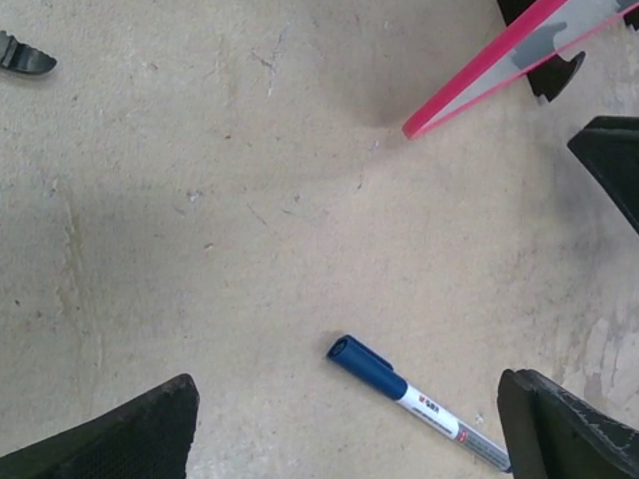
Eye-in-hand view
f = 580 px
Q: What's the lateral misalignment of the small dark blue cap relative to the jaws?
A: From here, 8 mm to the left.
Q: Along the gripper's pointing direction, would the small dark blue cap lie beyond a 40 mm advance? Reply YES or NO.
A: YES
